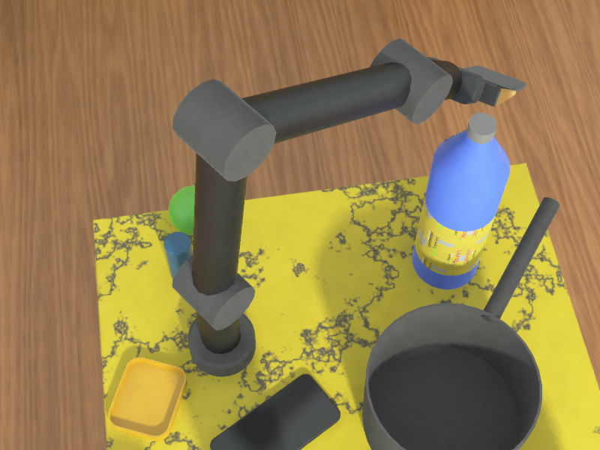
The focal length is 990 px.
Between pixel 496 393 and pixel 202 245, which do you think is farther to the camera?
pixel 496 393

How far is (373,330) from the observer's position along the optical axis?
1.278 m

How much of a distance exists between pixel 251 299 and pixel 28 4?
1645mm

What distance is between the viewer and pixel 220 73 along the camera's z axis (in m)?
2.395

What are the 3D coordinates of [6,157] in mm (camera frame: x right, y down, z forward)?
(-674, -154, 2270)

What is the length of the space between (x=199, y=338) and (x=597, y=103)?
146.1 centimetres

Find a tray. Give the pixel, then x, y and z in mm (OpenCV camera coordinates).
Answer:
(148, 399), at (-188, 216, 1227)

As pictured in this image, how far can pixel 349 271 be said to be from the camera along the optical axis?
4.333 feet

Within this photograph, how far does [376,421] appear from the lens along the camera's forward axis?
1.103m

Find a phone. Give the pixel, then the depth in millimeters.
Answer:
[283,420], 1209 millimeters

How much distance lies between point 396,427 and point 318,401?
10.0 centimetres

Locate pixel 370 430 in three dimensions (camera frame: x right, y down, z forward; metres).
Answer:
(0.083, 0.239, 1.153)

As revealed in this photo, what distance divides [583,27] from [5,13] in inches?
57.01

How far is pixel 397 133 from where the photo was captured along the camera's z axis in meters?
2.310

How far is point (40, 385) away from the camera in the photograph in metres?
1.996

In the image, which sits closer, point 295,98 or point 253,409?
point 295,98

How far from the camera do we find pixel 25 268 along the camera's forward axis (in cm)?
212.8

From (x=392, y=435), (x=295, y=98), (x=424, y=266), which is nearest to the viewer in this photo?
(x=295, y=98)

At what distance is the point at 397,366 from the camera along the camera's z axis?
4.099 ft
